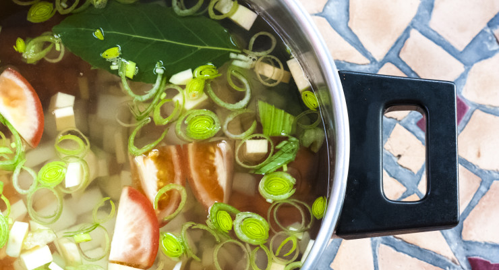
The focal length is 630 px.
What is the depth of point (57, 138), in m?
0.32
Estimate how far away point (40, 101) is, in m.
0.32
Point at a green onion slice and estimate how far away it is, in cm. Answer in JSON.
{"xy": [197, 125], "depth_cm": 32.1}
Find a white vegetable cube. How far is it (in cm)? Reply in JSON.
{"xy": [16, 238], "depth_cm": 31.5}
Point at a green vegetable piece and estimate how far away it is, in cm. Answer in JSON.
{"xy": [280, 156], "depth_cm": 32.2}
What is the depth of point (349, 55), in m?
0.45
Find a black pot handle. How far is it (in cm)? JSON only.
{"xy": [369, 156], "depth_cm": 30.1}
